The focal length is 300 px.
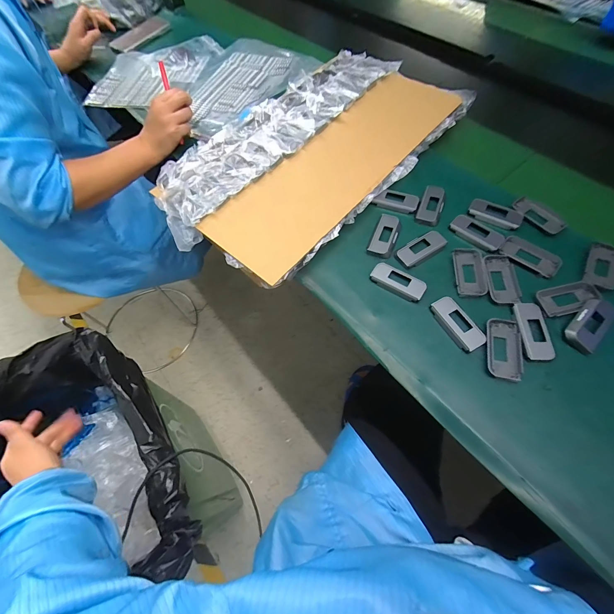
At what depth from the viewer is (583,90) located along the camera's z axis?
0.60 meters

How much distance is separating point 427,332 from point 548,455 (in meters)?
0.18

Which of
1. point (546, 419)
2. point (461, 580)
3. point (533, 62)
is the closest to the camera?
point (461, 580)

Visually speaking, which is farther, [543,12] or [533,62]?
[543,12]

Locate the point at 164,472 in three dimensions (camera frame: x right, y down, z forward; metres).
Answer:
(-0.218, 0.253, 0.462)

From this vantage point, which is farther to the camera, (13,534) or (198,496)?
(198,496)

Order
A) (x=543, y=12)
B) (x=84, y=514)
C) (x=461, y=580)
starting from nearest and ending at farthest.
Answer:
(x=461, y=580), (x=84, y=514), (x=543, y=12)

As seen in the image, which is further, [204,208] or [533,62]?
[533,62]

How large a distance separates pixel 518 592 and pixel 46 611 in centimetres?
35.9

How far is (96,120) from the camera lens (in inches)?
41.64

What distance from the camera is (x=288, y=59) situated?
0.71 metres

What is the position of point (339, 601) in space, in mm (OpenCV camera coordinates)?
(21, 186, 191)

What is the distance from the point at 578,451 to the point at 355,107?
624 mm

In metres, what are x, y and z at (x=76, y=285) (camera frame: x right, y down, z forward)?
(-0.578, -0.053, 0.759)

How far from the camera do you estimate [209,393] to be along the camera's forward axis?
1.09 m

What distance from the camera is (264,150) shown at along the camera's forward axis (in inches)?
20.35

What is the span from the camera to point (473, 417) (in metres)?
0.35

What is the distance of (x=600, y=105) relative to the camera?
582mm

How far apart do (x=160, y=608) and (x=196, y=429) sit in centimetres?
83.1

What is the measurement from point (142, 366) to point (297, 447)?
0.64 m

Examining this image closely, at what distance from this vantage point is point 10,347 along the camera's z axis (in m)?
1.18

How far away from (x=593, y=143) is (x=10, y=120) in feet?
3.51

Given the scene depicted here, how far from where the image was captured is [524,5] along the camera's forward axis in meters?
0.80
